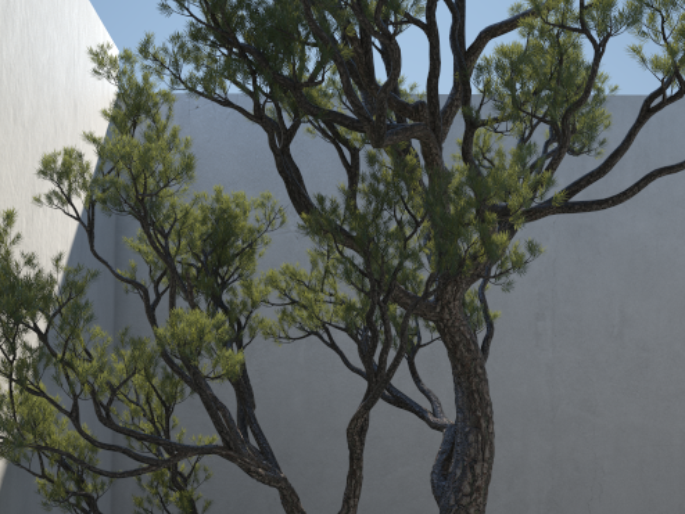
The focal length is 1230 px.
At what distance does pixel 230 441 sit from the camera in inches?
151

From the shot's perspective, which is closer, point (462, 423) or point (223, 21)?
point (223, 21)

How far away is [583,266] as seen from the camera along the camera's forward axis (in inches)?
283

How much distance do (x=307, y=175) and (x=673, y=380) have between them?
7.90 feet

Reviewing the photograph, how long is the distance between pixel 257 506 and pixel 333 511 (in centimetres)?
44

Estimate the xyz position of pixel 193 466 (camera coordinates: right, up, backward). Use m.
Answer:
(-0.55, -0.77, -4.46)

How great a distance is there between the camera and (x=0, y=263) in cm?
315

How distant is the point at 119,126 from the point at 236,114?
10.1 ft

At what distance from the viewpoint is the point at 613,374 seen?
713 cm

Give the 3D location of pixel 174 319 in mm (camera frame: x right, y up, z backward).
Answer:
(-491, -180, -3552)

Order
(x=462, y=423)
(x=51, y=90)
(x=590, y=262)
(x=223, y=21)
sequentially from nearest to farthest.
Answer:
(x=223, y=21), (x=462, y=423), (x=51, y=90), (x=590, y=262)

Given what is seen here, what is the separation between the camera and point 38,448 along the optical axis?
3.29 m

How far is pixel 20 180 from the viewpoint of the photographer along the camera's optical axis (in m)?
4.85

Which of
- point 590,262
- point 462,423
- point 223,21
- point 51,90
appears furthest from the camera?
point 590,262

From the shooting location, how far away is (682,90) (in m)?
3.46

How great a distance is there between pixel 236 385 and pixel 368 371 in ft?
2.48

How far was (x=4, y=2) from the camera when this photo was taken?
4.65 m

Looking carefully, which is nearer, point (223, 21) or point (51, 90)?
point (223, 21)

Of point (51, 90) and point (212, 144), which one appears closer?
point (51, 90)

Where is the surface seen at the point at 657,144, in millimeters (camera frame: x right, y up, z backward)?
(1796, 628, -7275)

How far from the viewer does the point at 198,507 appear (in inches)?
275

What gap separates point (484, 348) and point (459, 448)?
42 cm

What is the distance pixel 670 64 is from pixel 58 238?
310 centimetres
